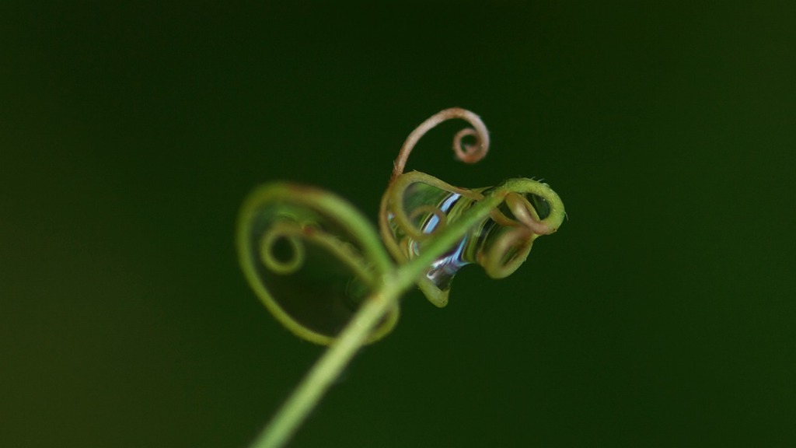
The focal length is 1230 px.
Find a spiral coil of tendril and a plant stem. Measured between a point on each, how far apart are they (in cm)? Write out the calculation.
Spiral coil of tendril: pixel (413, 220), depth ≈ 5.7 cm
Plant stem: pixel (327, 369), depth ≈ 4.6 cm
Difference in the image plane ≈ 0.7 cm
Depth difference = 5.7 - 4.6 = 1.1 cm
Distance = √(difference in the image plane² + depth difference²) = √(0.7² + 1.1²) = 1.3 cm
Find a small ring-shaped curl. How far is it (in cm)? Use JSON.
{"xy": [312, 236], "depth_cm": 5.2}
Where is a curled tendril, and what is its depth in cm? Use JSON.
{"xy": [449, 203], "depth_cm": 5.8}
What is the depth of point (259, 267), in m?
0.054
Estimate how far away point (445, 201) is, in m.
0.058
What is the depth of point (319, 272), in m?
0.055
